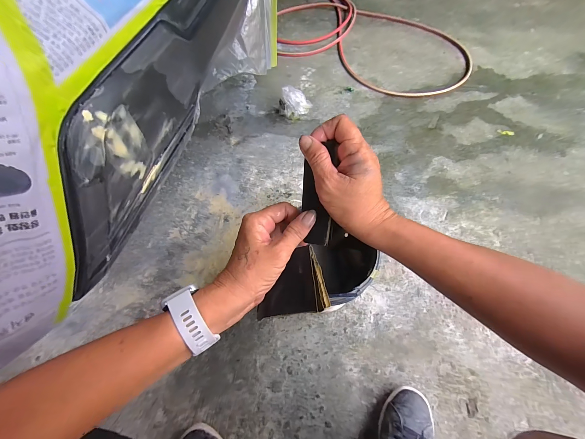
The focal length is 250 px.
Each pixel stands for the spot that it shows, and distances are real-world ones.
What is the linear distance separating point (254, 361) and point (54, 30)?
65.9 centimetres

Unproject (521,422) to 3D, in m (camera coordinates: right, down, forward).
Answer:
(0.496, 0.438, 0.539)

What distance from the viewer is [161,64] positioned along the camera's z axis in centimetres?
27.7

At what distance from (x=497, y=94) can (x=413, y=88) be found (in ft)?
1.133

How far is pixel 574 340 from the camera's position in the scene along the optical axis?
0.632ft

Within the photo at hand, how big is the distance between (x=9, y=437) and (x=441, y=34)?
1881 millimetres

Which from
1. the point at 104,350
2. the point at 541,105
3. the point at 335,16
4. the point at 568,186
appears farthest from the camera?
the point at 335,16

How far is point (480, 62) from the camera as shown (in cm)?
118.9

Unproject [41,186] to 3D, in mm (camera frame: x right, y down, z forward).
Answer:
(-194, -26, 193)

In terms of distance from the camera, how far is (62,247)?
22.3cm

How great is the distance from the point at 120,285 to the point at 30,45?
70.8cm

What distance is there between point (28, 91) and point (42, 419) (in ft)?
0.759

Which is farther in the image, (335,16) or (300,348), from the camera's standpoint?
(335,16)

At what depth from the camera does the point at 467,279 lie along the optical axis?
9.00 inches

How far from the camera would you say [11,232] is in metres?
0.185

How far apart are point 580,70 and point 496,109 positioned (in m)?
0.506

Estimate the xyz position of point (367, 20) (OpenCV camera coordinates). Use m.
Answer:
(0.417, -1.104, 1.383)

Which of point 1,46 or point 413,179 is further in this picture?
point 413,179

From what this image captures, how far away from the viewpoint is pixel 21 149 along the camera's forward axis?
6.87 inches

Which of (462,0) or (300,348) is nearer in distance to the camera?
(300,348)

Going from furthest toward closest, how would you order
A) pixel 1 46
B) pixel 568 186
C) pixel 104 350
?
1. pixel 568 186
2. pixel 104 350
3. pixel 1 46

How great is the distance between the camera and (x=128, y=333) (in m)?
0.227

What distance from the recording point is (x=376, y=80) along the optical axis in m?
1.142
